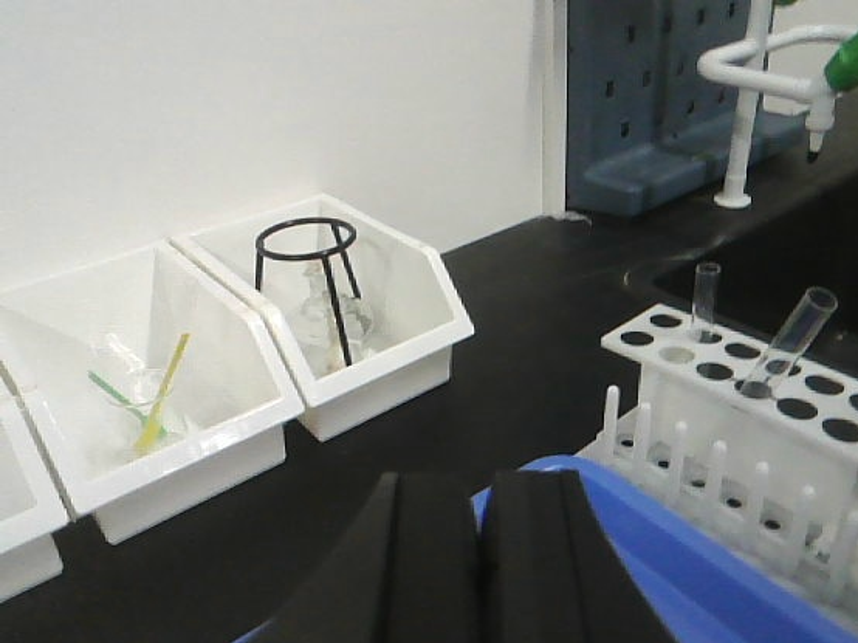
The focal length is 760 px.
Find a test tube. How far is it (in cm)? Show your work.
Position in the image: (816, 302)
Endpoints: (751, 397), (827, 290)
Span in pixels = sqrt((827 - 751)^2 + (397 - 290)^2) = 131 px
Actual span ≈ 7.9 cm
Distance = focal length * actual span / span in pixels = 760 * 7.9 / 131 = 45.8 cm
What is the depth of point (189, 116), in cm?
64.4
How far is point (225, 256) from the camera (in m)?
0.688
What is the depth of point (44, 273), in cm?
61.4
